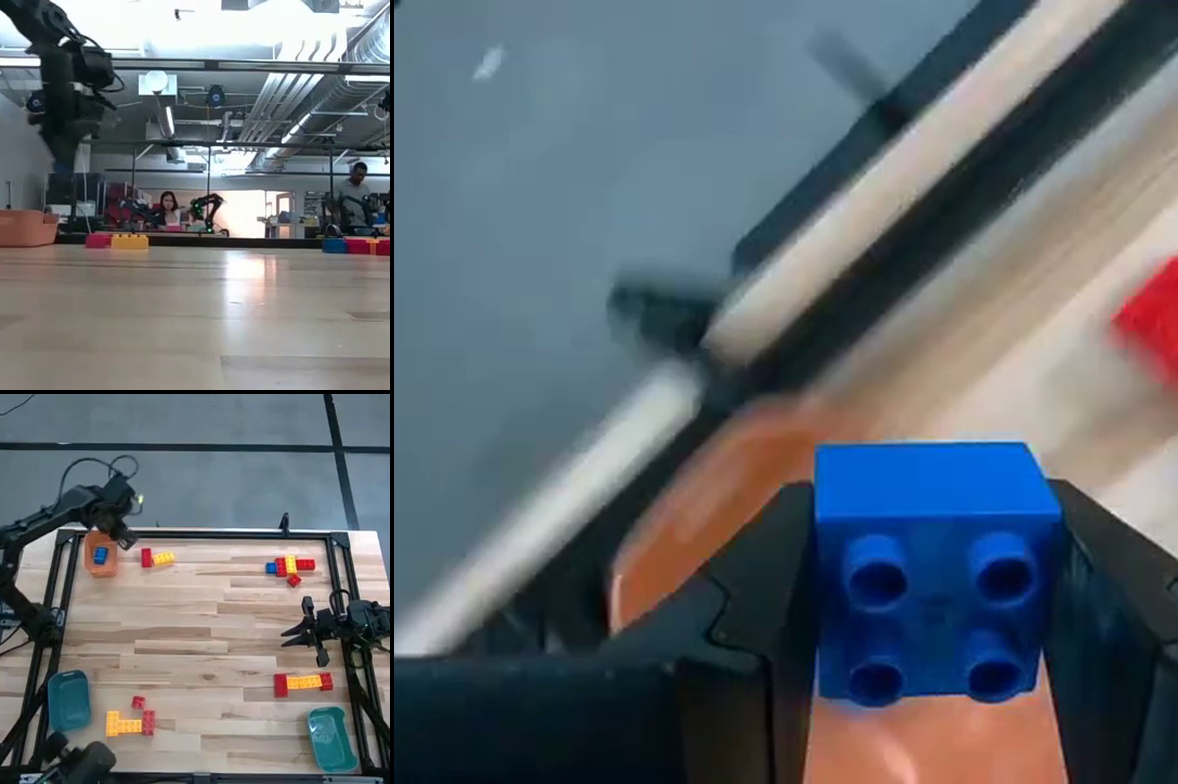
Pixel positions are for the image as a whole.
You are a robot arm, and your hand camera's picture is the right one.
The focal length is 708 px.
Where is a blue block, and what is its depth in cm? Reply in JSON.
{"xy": [937, 588], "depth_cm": 8.8}
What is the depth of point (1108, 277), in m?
0.233
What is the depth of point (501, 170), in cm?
130.7
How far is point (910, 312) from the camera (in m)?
0.252
